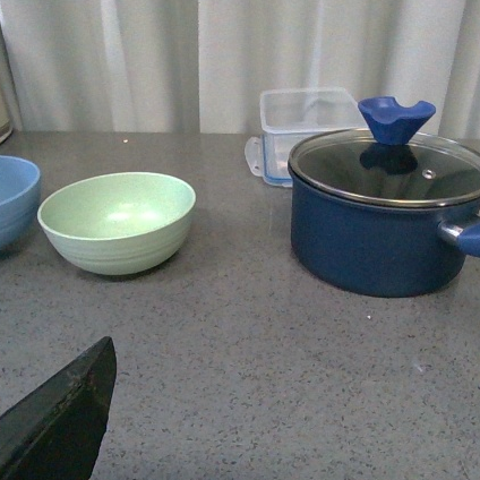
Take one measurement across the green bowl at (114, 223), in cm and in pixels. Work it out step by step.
Real size ≈ 12.3 cm
Edges: (40, 223), (190, 223)
Apparent size = 190 - 40 = 150 px
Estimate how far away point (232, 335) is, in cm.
32.6
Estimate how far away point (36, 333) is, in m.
0.328
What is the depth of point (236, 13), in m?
0.648
